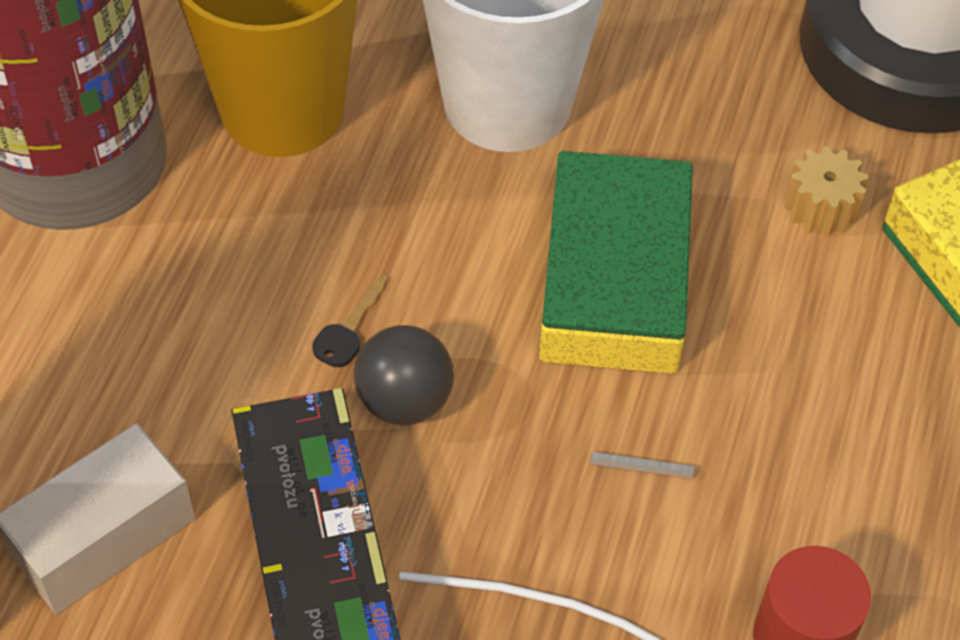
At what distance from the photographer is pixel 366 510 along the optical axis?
730mm

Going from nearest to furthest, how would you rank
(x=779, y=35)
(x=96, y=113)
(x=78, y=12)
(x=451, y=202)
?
(x=78, y=12), (x=96, y=113), (x=451, y=202), (x=779, y=35)

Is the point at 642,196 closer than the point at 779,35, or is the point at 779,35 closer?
the point at 642,196

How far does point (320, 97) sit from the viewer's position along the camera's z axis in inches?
33.17

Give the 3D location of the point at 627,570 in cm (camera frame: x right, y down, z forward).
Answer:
(6.1, 10.3, 75.7)

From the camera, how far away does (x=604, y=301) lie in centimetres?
79.0

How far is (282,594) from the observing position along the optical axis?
2.328ft

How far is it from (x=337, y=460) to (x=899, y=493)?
9.40 inches

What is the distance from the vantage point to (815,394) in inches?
31.73

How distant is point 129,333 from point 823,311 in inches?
12.26

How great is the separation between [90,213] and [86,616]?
0.197m

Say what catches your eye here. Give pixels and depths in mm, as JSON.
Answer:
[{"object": "cylinder", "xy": [813, 597], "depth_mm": 705}, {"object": "ball", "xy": [403, 375], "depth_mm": 761}]

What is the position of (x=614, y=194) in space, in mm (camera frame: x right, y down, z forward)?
(60, -56, 822)

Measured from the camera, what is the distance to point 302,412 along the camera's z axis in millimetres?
755

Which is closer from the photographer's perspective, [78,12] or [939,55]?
[78,12]

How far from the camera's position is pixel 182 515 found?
75.6cm

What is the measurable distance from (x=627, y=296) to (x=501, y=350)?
0.064 meters

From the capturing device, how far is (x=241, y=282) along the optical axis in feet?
2.736
